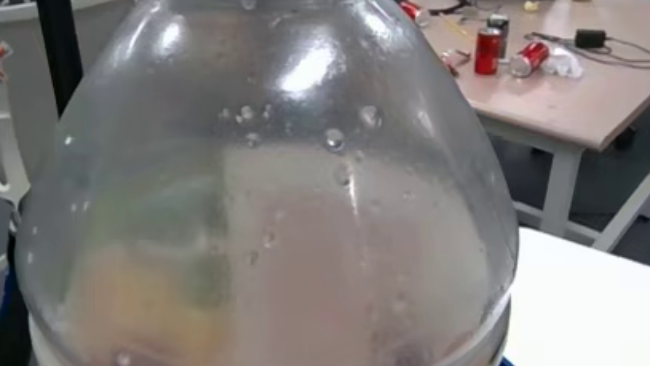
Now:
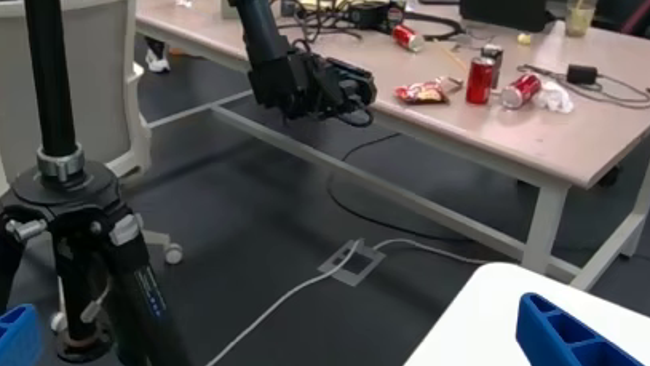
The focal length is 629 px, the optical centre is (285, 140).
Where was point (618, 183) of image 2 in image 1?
[635, 144]
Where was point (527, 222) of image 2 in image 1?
[543, 189]
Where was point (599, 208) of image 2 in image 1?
[617, 172]
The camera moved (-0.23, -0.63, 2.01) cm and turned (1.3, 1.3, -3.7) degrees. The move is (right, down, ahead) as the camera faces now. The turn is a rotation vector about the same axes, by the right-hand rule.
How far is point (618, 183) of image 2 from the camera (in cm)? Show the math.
Same point in image 1: (635, 144)
Lens distortion: small
With the camera's turn undone = (635, 144) rotated by (-1.3, -1.3, 3.7) degrees = (615, 180)
Disparity in x = 615 - 618 = -3 px, too small to triangulate
Estimated depth: about 268.3 cm
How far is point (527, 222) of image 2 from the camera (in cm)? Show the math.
Same point in image 1: (543, 189)
Lens distortion: small
With the camera's turn undone = (543, 189) rotated by (-1.3, -1.3, 3.7) degrees = (523, 219)
Disparity in x = 523 - 527 = -4 px, too small to triangulate
Estimated depth: about 232.7 cm
